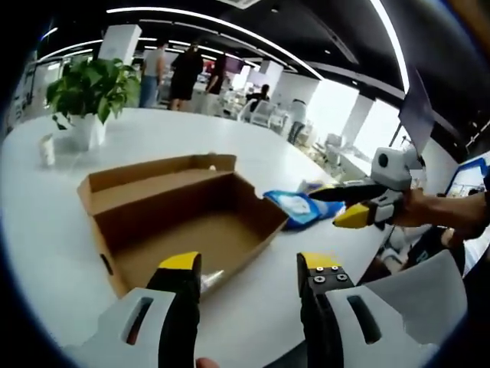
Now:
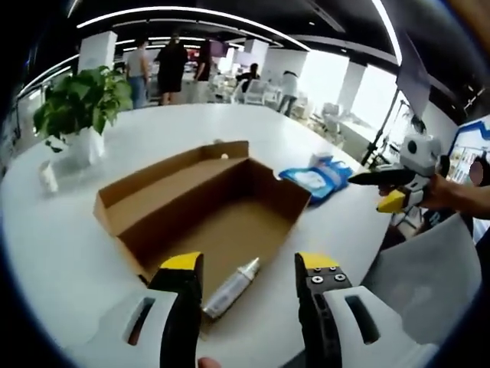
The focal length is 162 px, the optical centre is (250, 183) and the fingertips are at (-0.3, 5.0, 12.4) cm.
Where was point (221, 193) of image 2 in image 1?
[201, 202]
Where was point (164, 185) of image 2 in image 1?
[149, 183]
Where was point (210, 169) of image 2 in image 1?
[194, 177]
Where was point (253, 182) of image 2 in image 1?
[236, 198]
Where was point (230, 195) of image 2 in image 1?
[211, 206]
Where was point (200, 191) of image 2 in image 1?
[179, 194]
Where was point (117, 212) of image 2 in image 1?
[100, 198]
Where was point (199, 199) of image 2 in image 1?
[177, 202]
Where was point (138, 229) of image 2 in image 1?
[114, 217]
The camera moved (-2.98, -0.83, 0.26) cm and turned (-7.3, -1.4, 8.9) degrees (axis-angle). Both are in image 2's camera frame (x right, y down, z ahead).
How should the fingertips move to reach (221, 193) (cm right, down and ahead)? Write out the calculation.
In image 1: (201, 202)
Lens distortion: too large to triangulate
Depth by eye ~ 31.7 cm
Right of the camera ~ -5.8 cm
Down from the camera ~ 2.1 cm
From the fingertips = (right, down, depth) - fingertips = (-5.8, 2.1, 31.7) - (-0.3, 5.0, 12.4) = (-5.5, -2.9, 19.3) cm
Between the fingers? no
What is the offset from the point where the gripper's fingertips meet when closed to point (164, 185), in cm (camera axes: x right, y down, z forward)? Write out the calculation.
In image 1: (149, 183)
Lens distortion: too large to triangulate
Depth by eye ~ 28.1 cm
Right of the camera ~ -16.7 cm
Down from the camera ~ 0.4 cm
From the fingertips = (right, down, depth) - fingertips = (-16.7, 0.4, 28.1) - (-0.3, 5.0, 12.4) = (-16.4, -4.6, 15.7) cm
Between the fingers? no
